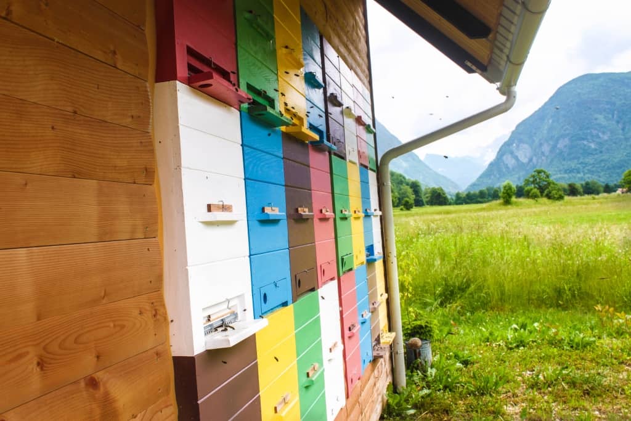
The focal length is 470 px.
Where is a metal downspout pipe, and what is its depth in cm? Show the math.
Pixel: (390, 219)
Edges: (395, 388), (511, 87)
Size in pixels = sqrt((511 - 395)^2 + (388 - 87)^2) = 323 px
Actual size ≈ 230.0 cm
Distance from the camera = focal length * actual size / size in pixels = 470 * 230.0 / 323 = 334.7 cm
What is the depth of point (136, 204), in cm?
132.0
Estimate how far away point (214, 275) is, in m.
1.48
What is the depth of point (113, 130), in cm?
128.0
